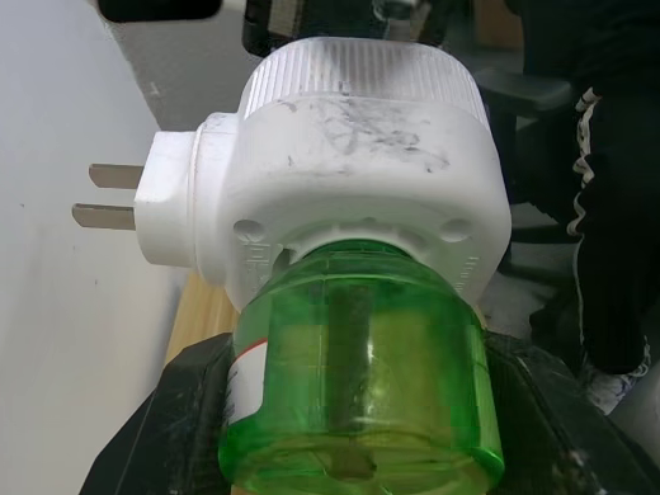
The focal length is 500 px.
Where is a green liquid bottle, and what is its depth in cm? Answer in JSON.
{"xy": [359, 395], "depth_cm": 6.2}
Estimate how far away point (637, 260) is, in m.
0.858
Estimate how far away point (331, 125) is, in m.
0.080
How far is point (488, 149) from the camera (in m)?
0.086
